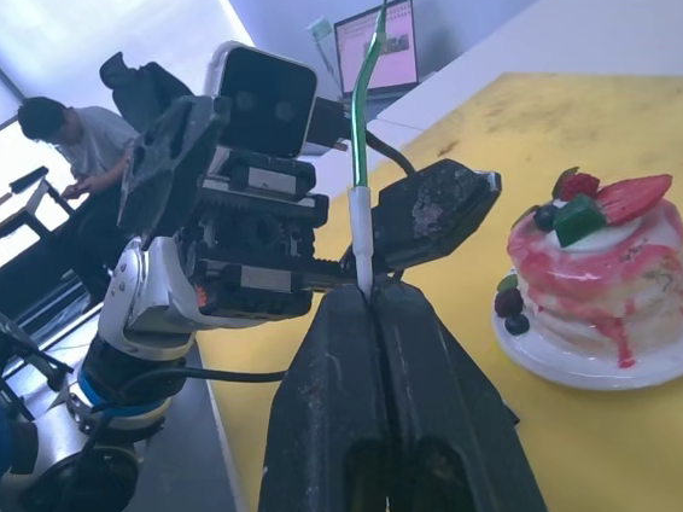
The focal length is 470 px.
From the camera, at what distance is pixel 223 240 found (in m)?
0.182

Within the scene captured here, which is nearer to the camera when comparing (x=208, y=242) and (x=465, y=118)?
(x=208, y=242)

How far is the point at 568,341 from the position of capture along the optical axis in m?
0.260

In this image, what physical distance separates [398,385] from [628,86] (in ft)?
1.739

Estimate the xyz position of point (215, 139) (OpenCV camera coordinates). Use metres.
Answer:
(-0.037, -0.035, 0.139)

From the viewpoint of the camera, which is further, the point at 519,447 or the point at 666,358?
the point at 666,358

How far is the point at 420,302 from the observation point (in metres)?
0.083

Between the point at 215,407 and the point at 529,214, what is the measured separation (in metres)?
0.274

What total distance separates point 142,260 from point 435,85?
0.635 m

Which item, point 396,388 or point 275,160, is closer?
point 396,388

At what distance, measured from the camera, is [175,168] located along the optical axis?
0.471 feet

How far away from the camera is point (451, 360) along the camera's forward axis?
7.0 centimetres

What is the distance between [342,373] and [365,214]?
0.142 ft

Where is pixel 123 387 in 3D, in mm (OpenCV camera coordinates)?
(-136, 82, 292)

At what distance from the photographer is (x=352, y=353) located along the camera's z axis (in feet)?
0.229

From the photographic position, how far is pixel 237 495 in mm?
306

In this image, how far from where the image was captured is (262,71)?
0.192 m

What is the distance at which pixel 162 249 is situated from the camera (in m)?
0.235

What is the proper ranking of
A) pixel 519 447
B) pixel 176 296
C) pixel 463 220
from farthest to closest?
pixel 176 296 → pixel 463 220 → pixel 519 447

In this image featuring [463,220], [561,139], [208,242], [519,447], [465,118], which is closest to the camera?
[519,447]

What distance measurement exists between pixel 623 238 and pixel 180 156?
0.663 ft

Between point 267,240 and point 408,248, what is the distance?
6.2 centimetres

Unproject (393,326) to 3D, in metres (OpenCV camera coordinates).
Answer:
(0.008, 0.011, 0.076)
